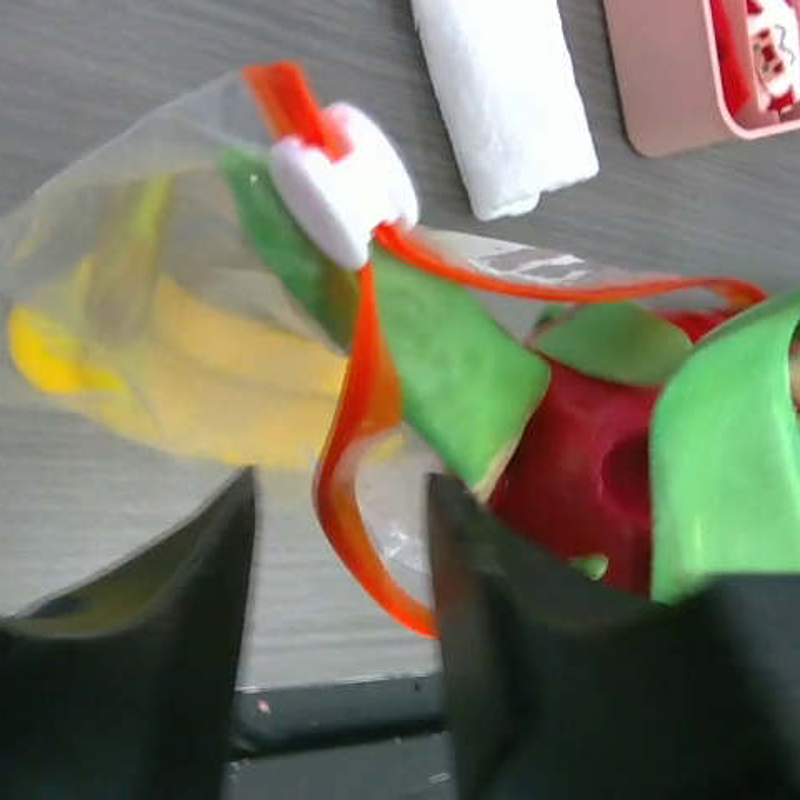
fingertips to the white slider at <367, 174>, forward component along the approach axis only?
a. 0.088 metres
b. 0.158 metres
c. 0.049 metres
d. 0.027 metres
c
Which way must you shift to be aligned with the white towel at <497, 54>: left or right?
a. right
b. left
a
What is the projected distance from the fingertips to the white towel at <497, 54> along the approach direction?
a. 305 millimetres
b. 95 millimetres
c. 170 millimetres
a
